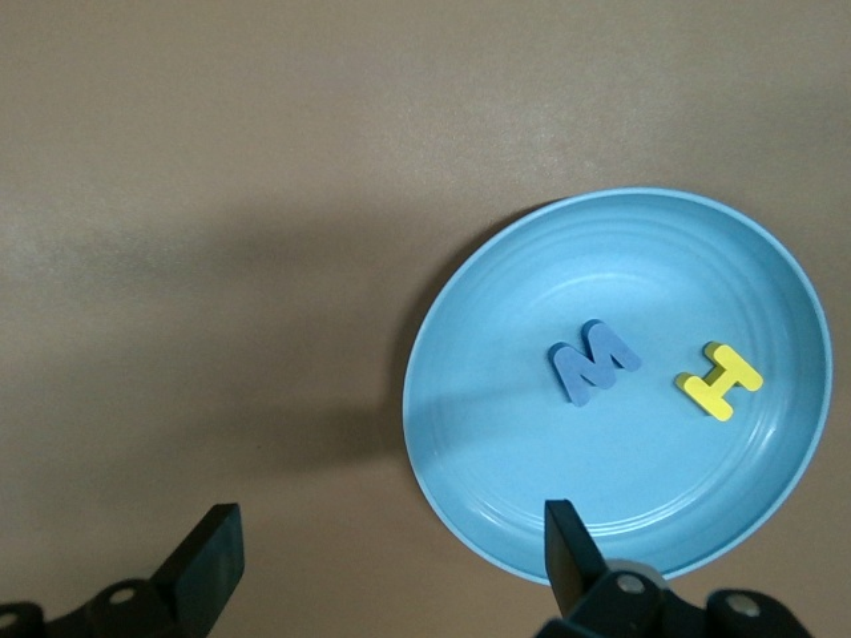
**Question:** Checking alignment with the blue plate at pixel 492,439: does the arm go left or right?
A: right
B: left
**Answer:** A

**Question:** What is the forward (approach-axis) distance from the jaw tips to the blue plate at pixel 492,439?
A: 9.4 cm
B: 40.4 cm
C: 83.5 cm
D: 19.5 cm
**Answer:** A

